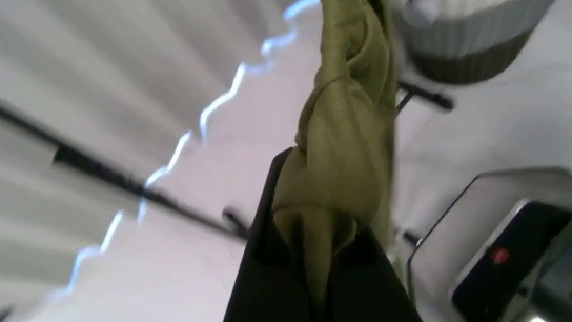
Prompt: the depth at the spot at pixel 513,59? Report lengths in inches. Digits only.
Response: 41.3

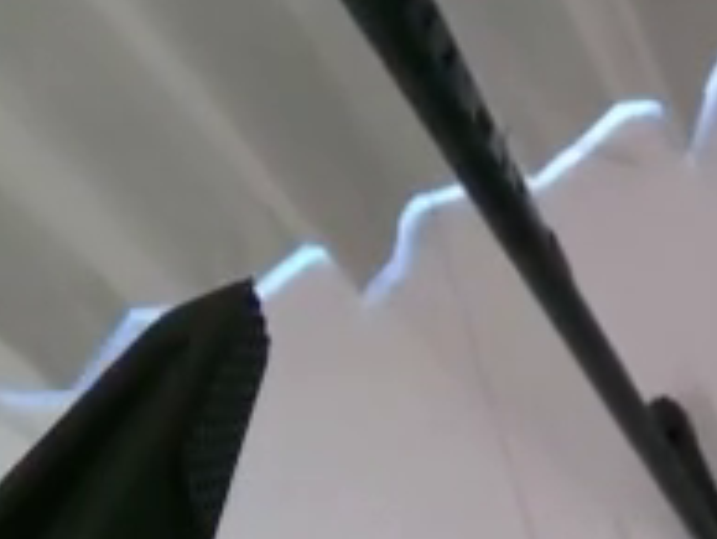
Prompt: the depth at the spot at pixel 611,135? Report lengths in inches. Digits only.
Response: 55.7

